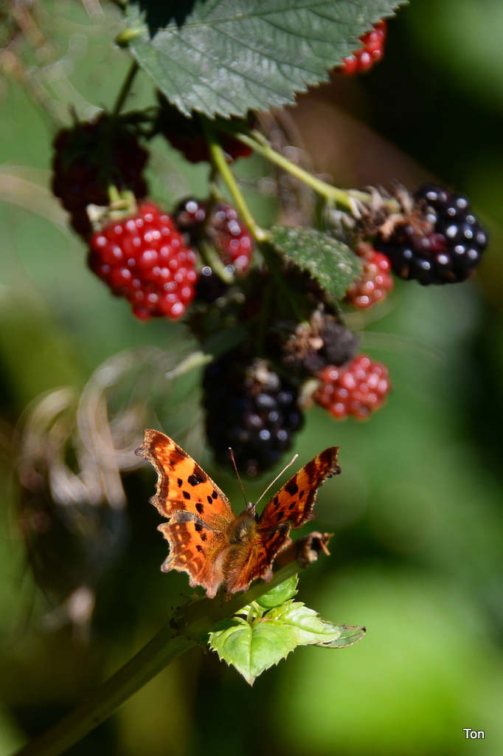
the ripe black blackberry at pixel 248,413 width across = 2.1 centimeters
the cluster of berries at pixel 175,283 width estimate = 8.2 centimeters
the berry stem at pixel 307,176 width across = 0.2 centimeters
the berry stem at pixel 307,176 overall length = 4.1 centimeters
